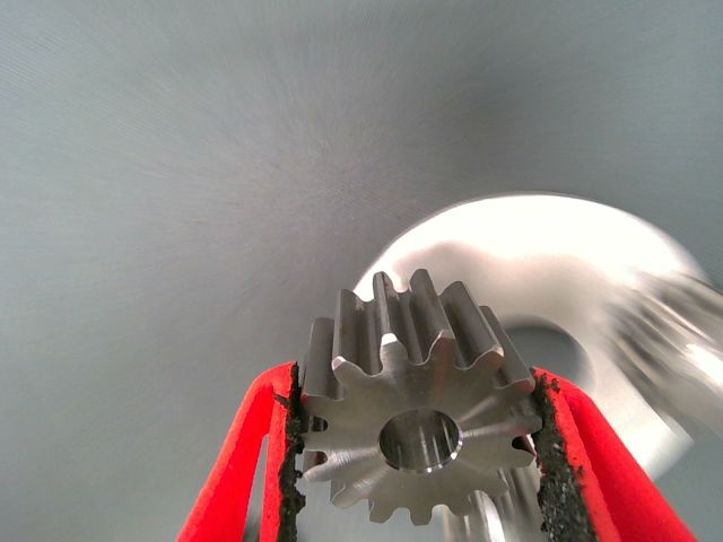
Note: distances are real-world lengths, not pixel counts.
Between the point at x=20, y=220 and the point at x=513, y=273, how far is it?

18.6 centimetres

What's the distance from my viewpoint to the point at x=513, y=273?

15.9 centimetres

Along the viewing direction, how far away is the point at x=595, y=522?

6.4 centimetres

